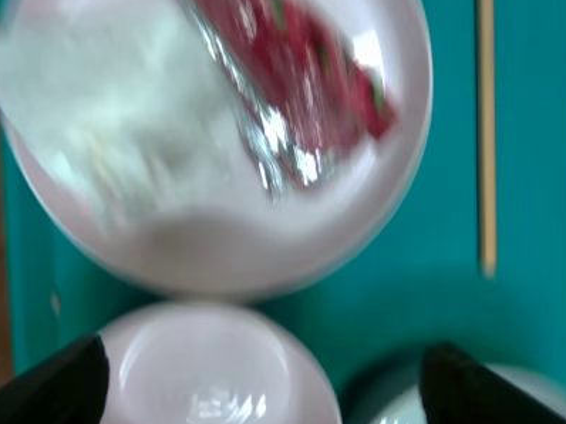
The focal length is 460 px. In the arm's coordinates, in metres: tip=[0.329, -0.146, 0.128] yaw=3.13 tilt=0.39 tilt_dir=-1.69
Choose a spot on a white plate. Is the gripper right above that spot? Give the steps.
White plate: at (248, 249)
Where the gripper would land: (253, 249)
Error right in the picture ≈ -0.003 m
Error up in the picture ≈ 0.000 m
Picture right, in the arm's axes = (cos(yaw), sin(yaw)) = (cos(3.13), sin(3.13)) = (-1.000, 0.012)
Picture up, in the arm's axes = (-sin(yaw), cos(yaw)) = (-0.012, -1.000)
Move = error right × picture right + error up × picture up = -0.003 × (-1.000, 0.012) + 0.000 × (-0.012, -1.000) = (0.003, 0.000) m
New position = tip + move = (0.329, -0.146) + (0.003, 0.000) = (0.332, -0.146) m
Length of the move = √(0.003² + 0.000²) = 0.003 m
Lined up (within 0.02 m)? 0.003 < 0.02, so yes
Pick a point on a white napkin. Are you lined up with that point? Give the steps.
White napkin: at (115, 97)
Where the gripper would land: (253, 249)
Error right in the picture ≈ -0.062 m
Error up in the picture ≈ 0.069 m
Picture right, in the arm's axes = (cos(yaw), sin(yaw)) = (cos(3.13), sin(3.13)) = (-1.000, 0.012)
Picture up, in the arm's axes = (-sin(yaw), cos(yaw)) = (-0.012, -1.000)
Move = error right × picture right + error up × picture up = -0.062 × (-1.000, 0.012) + 0.069 × (-0.012, -1.000) = (0.061, -0.070) m
New position = tip + move = (0.329, -0.146) + (0.061, -0.070) = (0.390, -0.216) m
Length of the move = √(0.061² + (-0.070)²) = 0.093 m
Lined up (within 0.02 m)? 0.093 ≥ 0.02, so no
